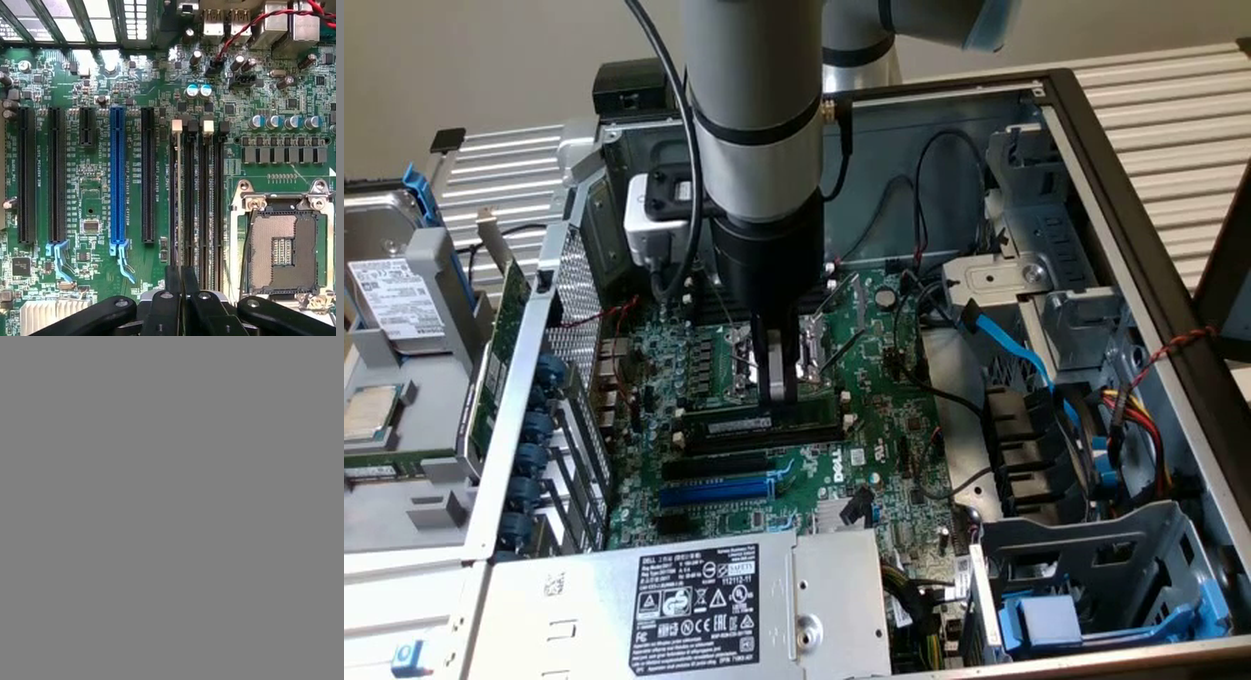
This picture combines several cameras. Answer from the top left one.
Could you tell me how far apart the empty CPU socket at (282, 253) and the ram at (177, 203) really are?
8.4 cm
how wide the empty CPU socket at (282, 253) is?
4.7 cm
Please tell me the depth of the empty CPU socket at (282, 253) as seen from the camera.
19.5 cm
Camera-to-ram at (177, 203) range?
19.0 cm
